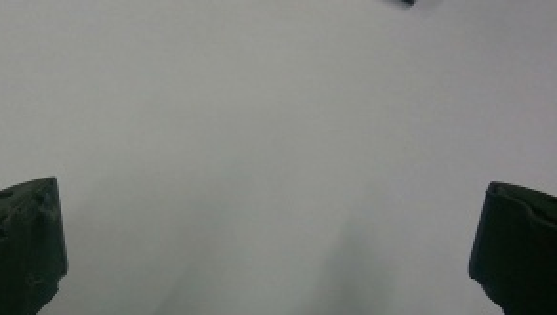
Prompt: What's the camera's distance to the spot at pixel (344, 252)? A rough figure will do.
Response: 15 centimeters

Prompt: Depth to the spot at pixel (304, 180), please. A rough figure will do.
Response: 16 centimeters

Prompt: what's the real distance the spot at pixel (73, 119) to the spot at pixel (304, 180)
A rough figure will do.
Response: 9 centimeters

